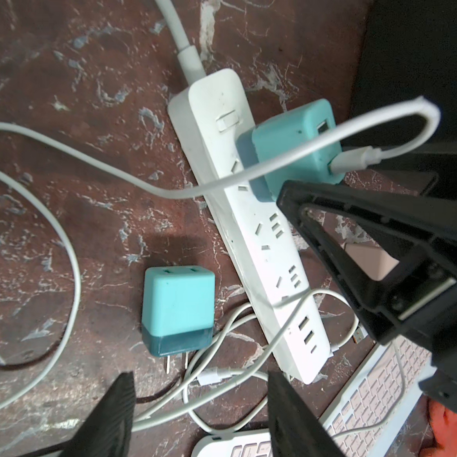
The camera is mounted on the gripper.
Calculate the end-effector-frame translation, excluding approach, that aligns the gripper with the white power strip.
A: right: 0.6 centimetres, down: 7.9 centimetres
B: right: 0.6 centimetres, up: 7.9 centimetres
B: right: 0.6 centimetres, up: 7.9 centimetres
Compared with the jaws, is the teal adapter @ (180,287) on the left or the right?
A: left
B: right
A: left
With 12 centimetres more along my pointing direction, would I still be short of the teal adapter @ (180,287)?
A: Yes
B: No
B: No
